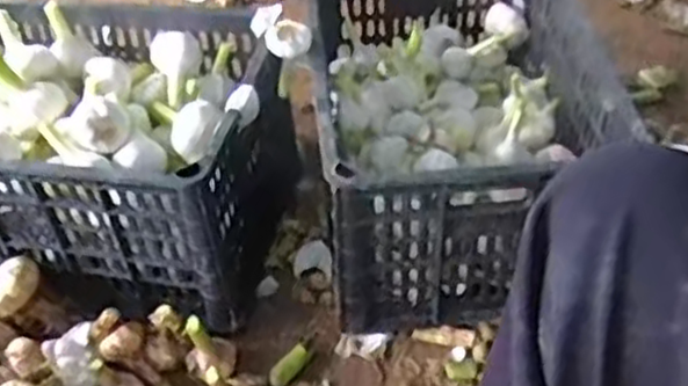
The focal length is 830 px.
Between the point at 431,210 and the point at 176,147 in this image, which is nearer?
the point at 431,210

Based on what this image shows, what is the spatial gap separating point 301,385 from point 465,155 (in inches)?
11.91

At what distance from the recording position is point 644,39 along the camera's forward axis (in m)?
1.225

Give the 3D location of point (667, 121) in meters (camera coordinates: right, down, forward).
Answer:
(0.421, -0.093, 1.083)

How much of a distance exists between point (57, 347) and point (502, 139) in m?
0.512

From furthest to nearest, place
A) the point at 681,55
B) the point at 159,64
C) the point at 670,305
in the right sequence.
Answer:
the point at 681,55, the point at 159,64, the point at 670,305

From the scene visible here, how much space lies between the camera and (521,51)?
111.5 centimetres

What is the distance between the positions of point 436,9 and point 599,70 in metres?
0.279

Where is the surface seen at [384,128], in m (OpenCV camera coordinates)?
(0.046, -0.075, 0.950)

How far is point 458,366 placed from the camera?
839mm

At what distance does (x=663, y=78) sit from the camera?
1139mm

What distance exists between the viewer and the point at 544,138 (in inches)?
35.52

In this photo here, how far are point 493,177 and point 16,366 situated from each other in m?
0.503

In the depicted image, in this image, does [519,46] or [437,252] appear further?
[519,46]

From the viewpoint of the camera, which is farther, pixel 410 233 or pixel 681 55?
pixel 681 55

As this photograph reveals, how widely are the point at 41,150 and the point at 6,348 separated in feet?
0.688

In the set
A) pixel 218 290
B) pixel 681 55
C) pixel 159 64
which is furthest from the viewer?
pixel 681 55

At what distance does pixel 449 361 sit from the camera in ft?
2.778

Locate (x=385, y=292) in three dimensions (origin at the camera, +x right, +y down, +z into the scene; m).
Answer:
(0.043, 0.102, 0.847)

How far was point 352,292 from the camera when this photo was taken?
2.743ft

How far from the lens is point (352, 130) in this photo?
0.950 m

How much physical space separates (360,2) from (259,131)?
0.236m

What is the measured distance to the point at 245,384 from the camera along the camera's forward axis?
0.828 metres
